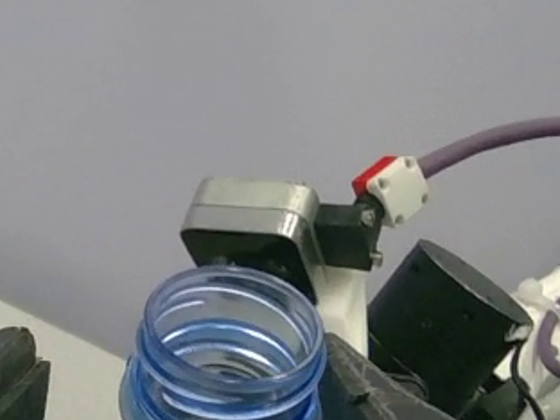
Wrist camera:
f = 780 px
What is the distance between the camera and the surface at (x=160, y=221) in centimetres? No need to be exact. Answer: 80
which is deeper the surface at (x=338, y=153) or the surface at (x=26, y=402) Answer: surface at (x=338, y=153)
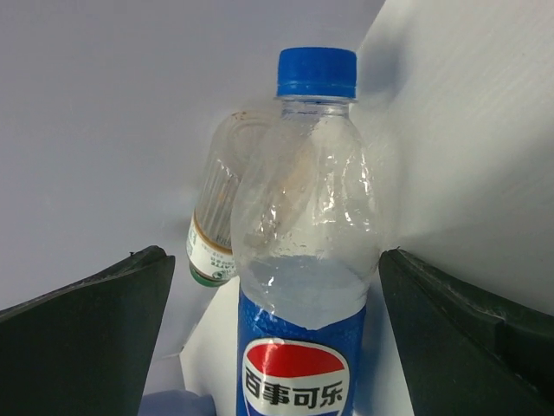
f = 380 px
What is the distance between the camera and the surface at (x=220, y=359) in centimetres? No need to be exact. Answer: 44
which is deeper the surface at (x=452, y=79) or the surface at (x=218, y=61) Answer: surface at (x=218, y=61)
